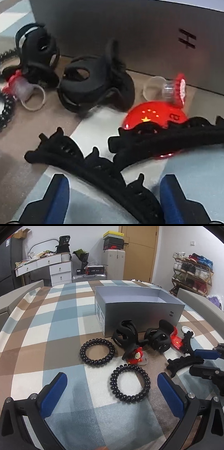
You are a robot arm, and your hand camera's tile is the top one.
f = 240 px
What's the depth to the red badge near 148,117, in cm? 15.1 centimeters
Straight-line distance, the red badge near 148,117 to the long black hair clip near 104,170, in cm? 4.6 centimeters
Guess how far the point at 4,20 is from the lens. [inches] 12.5 inches
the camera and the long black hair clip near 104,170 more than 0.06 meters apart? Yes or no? yes
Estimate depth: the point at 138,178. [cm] 12.2 centimeters
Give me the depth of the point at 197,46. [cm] 14.9 centimeters
